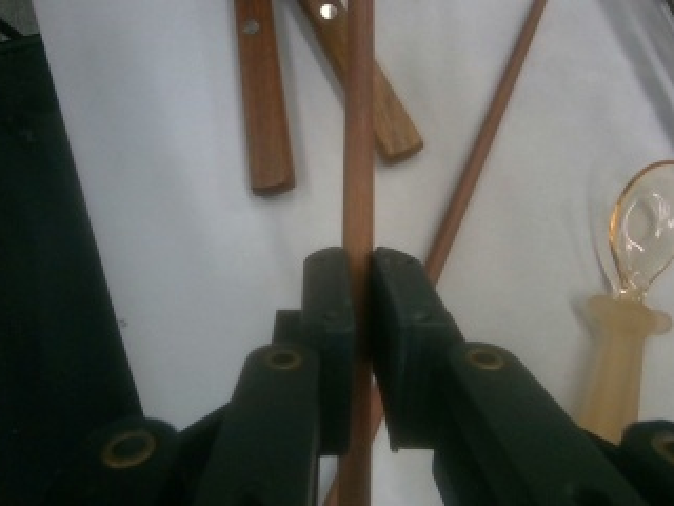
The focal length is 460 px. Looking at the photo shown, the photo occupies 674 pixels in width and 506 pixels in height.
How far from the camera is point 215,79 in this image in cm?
17.4

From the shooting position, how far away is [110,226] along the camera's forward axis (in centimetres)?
16.4

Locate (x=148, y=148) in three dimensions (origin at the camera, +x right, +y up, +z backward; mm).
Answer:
(-71, 39, -169)

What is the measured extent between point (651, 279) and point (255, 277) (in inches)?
5.69

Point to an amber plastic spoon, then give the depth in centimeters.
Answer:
(647, 230), 17.4 centimeters

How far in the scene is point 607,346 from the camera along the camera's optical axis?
0.159 meters

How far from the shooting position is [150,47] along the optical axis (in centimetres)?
17.5

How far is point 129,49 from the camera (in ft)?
0.573

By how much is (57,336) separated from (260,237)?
0.089m

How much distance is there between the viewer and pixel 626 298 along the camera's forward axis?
16.4 cm

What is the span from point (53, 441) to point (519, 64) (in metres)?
0.228

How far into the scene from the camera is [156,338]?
0.525ft

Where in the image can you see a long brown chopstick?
[357,127]

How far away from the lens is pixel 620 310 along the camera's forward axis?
0.159m

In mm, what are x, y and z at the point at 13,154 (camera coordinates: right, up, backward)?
(-151, 46, -206)

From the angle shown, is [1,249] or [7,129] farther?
[7,129]

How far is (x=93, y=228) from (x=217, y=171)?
0.050 metres

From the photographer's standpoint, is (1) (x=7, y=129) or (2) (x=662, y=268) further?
(1) (x=7, y=129)

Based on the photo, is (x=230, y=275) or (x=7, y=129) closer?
(x=230, y=275)
